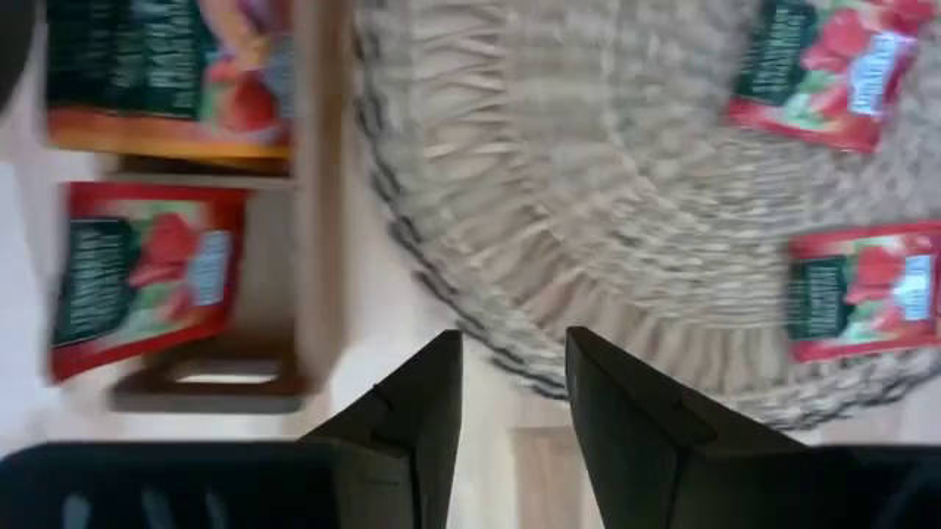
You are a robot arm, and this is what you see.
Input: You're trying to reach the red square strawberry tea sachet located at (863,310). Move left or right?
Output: Right.
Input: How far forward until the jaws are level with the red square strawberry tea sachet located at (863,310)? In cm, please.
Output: 12.7 cm.
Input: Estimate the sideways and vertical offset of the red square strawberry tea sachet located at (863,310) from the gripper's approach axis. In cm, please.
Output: Right: 19.2 cm and down: 4.8 cm.
